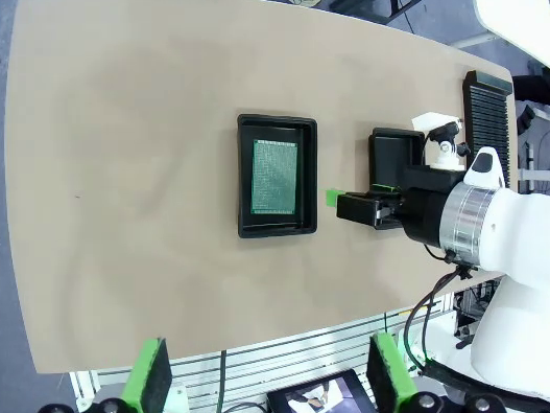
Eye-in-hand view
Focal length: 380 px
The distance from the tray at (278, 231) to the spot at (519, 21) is 108.1 centimeters.
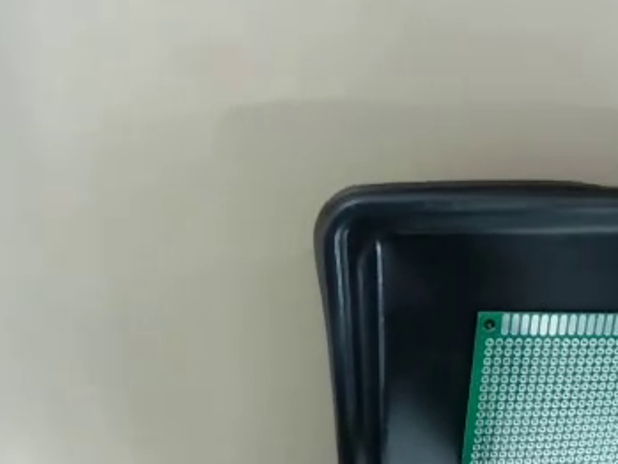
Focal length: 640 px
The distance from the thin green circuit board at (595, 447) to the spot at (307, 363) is 8.4 centimeters.
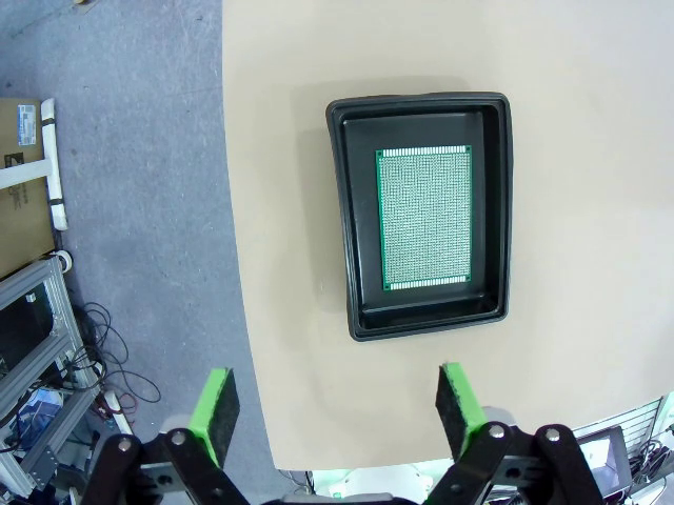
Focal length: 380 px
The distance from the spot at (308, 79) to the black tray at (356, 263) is 14.9 centimeters.
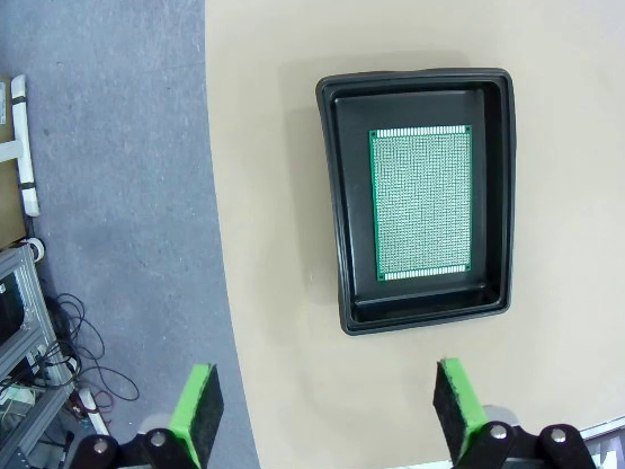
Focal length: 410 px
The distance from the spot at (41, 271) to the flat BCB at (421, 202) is 149.1 centimeters.
